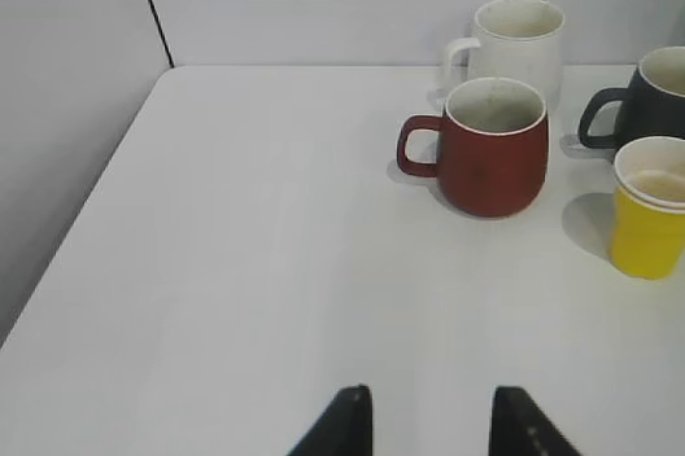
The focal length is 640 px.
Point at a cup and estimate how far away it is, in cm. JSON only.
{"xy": [491, 163], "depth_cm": 46.9}
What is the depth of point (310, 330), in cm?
43.5
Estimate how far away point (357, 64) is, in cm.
68.6
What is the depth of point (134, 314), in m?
0.45
